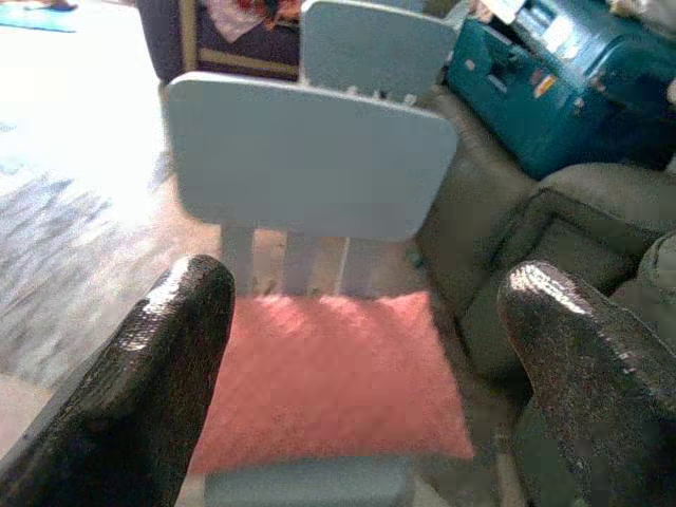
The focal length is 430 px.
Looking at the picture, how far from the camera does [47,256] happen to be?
103.6cm

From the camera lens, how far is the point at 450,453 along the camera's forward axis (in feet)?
1.81

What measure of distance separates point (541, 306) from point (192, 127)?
0.49 metres

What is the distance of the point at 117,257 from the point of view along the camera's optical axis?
1.08 m

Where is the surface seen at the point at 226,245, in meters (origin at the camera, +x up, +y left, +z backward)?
(0.006, 0.163, -0.601)

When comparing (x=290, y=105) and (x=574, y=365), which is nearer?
(x=574, y=365)

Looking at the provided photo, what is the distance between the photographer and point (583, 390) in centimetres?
7.4

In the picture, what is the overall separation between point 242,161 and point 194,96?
0.09m

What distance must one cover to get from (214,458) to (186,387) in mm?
469

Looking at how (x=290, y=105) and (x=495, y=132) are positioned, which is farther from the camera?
(x=495, y=132)

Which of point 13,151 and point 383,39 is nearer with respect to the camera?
point 383,39

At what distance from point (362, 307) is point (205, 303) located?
56.0cm

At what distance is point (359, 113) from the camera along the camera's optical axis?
0.53m

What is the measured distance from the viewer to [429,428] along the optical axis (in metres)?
0.54

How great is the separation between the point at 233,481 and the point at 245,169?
37.5 cm

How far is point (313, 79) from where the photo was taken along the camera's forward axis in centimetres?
101.7

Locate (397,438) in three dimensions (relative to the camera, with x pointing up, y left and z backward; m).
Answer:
(-0.236, -0.069, -0.528)

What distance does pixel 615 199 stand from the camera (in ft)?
2.15

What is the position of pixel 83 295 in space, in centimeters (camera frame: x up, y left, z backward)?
(-10.5, 59.4, -97.4)

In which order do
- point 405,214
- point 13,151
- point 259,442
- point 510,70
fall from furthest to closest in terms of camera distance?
point 13,151, point 510,70, point 405,214, point 259,442

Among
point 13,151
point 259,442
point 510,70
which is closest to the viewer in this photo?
point 259,442

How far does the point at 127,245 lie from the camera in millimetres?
1116

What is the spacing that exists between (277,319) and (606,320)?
0.54 meters
